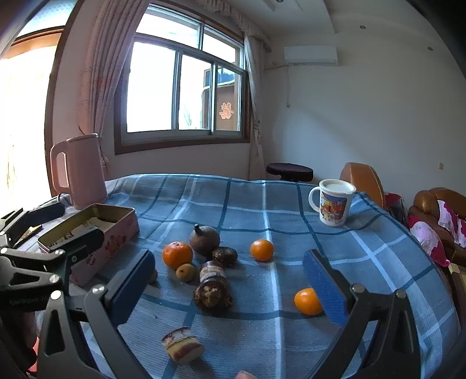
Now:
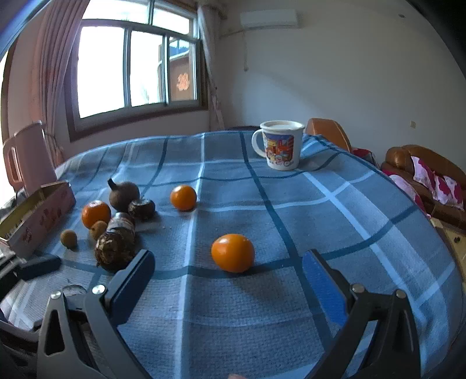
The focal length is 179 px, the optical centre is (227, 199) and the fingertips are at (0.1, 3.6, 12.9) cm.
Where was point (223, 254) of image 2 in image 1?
[304, 302]
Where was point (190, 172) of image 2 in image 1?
[255, 220]
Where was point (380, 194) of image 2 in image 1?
[408, 256]
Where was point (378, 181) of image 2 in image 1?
[408, 244]
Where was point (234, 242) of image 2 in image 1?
[312, 295]
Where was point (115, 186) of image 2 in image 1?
[201, 232]
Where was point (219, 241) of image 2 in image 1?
[301, 293]
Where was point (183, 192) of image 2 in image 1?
[264, 247]
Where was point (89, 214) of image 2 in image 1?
[175, 255]
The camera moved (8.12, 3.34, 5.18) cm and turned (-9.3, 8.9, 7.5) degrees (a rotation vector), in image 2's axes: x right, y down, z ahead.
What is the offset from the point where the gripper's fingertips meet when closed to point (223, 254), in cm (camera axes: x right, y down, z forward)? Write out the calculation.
Same point in image 1: (304, 302)
Lens distortion: too large to triangulate
Depth by eye ≈ 14.3 cm
Right of the camera = (x - centre x) * depth / focal length = (223 - 227) * 14.3 / 179 = -0.3 cm
Down from the camera = (y - centre y) * depth / focal length = (254 - 199) * 14.3 / 179 = 4.4 cm
Offset = (right, down, depth) - fingertips = (-0.3, 4.4, 14.3) - (0.1, 3.6, 12.9) = (-0.4, 0.8, 1.4) cm
Is that point where the fingertips would close? maybe
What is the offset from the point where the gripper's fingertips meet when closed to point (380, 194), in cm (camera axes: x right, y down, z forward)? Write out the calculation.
Same point in image 1: (408, 256)
Lens distortion: too large to triangulate
Depth by eye ≈ 18.2 cm
Right of the camera ≈ 21.5 cm
Down from the camera ≈ -0.8 cm
Offset = (right, down, depth) - fingertips = (21.5, -0.8, 18.2) - (0.1, 3.6, 12.9) = (21.4, -4.4, 5.3) cm
Is that point where the fingertips would close? no
